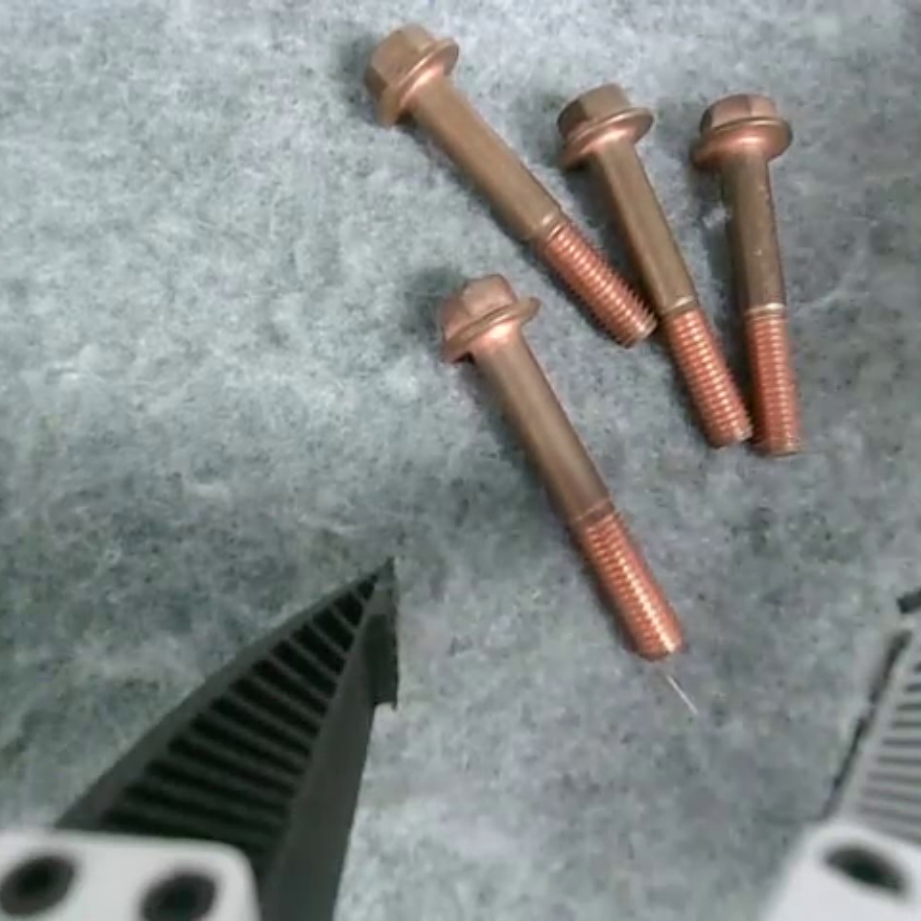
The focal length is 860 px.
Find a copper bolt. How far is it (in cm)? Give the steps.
Pixel: (601, 125)
Edges: (591, 91), (691, 401)
Size in the image = √((691 − 591)² + (401 − 91)²) = 326 px
Actual size ≈ 6.6 cm
Depth = focal length × actual size ÷ size in the image = 860 × 6.6 ÷ 326 = 17.4 cm
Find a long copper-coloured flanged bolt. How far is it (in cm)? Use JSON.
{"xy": [482, 317], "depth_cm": 15.6}
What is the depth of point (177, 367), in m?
0.153
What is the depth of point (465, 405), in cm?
16.4
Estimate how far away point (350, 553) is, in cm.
15.2
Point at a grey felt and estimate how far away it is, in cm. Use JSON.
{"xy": [150, 401], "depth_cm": 15.0}
